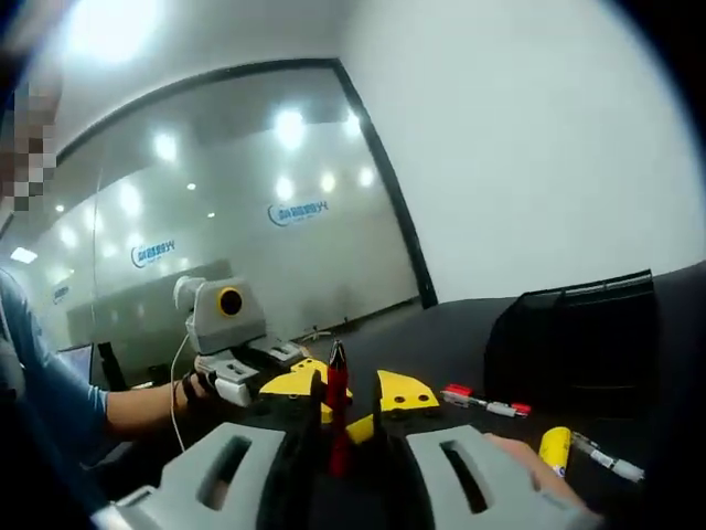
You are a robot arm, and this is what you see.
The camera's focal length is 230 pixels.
### Is the distance from the camera to pixel <418, 236> greater than the distance to pixel <267, 300>? Write 1 for yes and 0 for no.
1

### camera to pixel <174, 213> distance pls
about 75.4 centimetres

### Does pixel <402, 215> lie beyond 220 centimetres of the camera? Write 1 for yes and 0 for no.
0

### Pixel <307, 122> — depth?
about 97.9 centimetres

### depth from camera for pixel <277, 75>
about 98.1 centimetres

